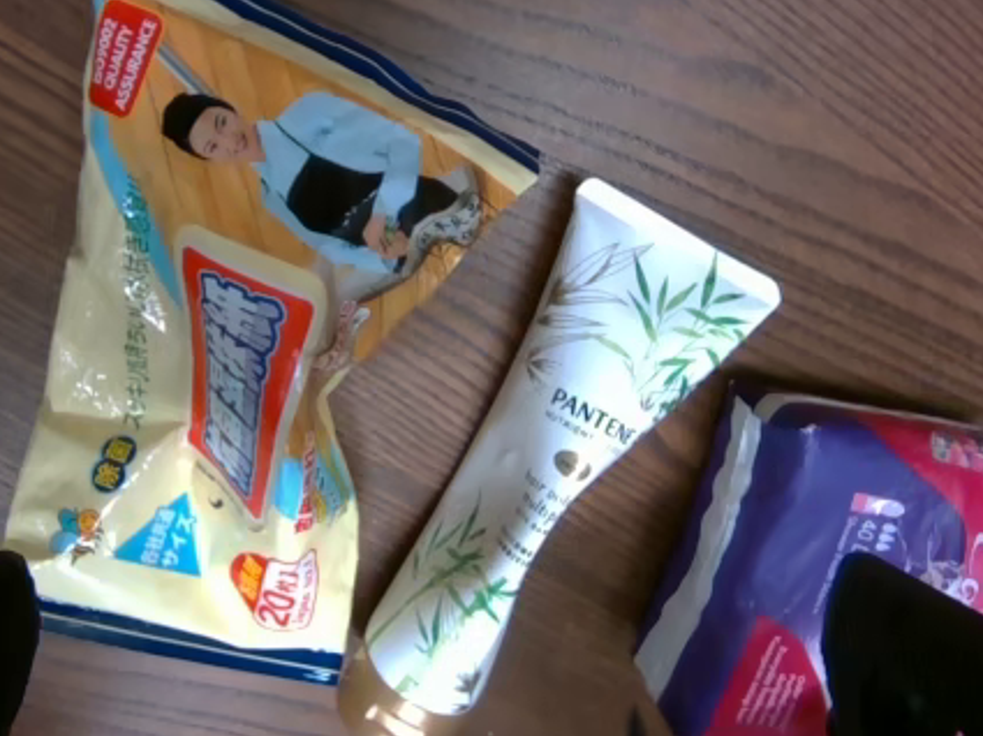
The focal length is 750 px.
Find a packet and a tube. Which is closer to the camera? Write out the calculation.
Packet: pixel (299, 186), depth ≈ 20.0 cm
Tube: pixel (653, 306), depth ≈ 24.1 cm
Comparison: 20.0 < 24.1
Answer: packet
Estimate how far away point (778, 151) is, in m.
0.27
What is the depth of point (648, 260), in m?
0.24
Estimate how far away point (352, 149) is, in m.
0.20
